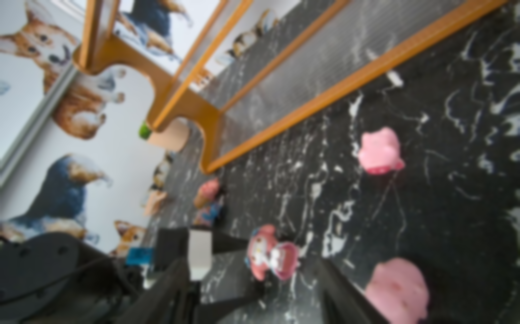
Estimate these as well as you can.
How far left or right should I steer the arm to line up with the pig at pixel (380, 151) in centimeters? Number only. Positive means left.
-11.4
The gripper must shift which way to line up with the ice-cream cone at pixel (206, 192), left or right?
left
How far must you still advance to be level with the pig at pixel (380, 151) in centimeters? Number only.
8.9
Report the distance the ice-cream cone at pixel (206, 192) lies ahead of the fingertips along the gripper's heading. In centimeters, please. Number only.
25.2
